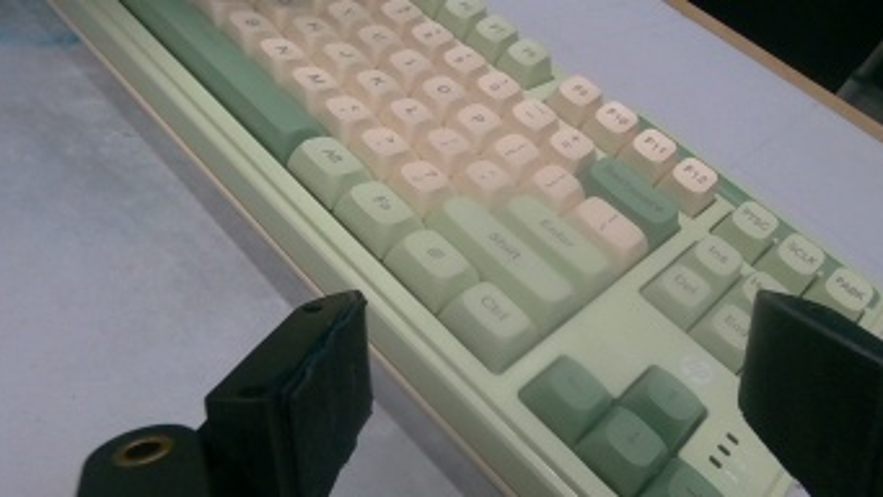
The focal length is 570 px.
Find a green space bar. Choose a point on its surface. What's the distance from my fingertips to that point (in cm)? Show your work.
Where the fingertips would meet: at (556, 343), depth ≈ 11.2 cm
Green space bar: at (260, 102), depth ≈ 17.7 cm
Ahead = object depth - fingertip depth = 17.7 - 11.2 = 6.5 cm
Right of the fingertips ≈ -8.8 cm
Down from the fingertips ≈ -7.2 cm
Distance = √(ahead² + right² + down²) = √(6.5² + (-8.8)² + (-7.2)²) = 13.1 cm
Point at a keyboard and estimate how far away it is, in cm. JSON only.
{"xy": [462, 187], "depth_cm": 18.1}
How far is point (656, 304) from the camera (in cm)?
17.4
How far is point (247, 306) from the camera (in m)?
0.162
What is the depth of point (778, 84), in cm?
39.3
